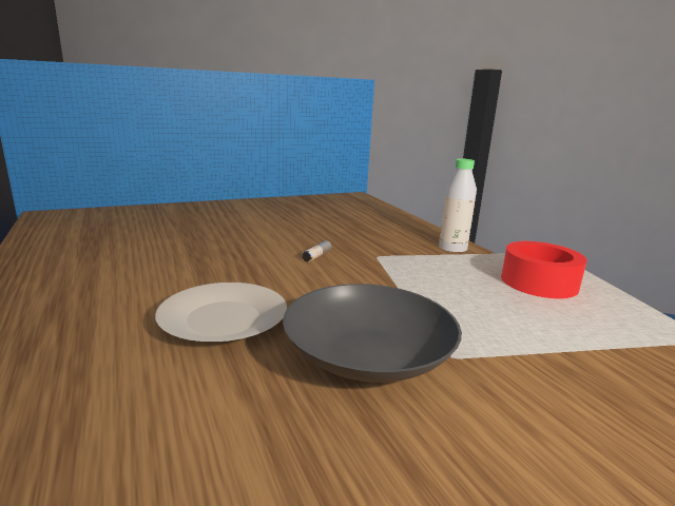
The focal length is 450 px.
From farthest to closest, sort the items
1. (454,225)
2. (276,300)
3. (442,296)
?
(454,225) → (442,296) → (276,300)

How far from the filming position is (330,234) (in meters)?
0.864

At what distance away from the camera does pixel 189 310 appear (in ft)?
1.777

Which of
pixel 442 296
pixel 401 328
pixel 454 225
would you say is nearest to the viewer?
pixel 401 328

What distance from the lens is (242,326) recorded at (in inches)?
20.30

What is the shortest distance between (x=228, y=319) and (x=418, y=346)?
21.9 centimetres

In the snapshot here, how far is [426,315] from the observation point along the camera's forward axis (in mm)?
516

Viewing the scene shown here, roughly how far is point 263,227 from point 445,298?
0.415m

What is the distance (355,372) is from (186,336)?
0.190 m

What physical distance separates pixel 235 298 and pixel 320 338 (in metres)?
0.142

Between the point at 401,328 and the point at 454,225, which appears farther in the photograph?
the point at 454,225

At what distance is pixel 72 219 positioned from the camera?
0.877 meters

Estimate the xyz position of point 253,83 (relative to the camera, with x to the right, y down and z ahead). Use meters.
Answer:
(-0.190, -0.382, 1.021)

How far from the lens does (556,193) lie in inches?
105.32

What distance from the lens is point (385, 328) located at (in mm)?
525

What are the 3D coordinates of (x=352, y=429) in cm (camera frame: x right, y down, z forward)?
(1.3, 14.6, 37.4)

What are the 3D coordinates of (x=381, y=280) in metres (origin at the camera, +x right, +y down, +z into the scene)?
(0.064, 0.041, 0.666)

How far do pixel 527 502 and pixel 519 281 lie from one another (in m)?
0.383

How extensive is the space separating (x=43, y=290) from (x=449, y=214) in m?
0.622

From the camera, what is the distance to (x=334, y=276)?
673 millimetres

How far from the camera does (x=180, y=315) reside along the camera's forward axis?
20.66 inches

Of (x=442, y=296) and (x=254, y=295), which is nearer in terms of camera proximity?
(x=254, y=295)
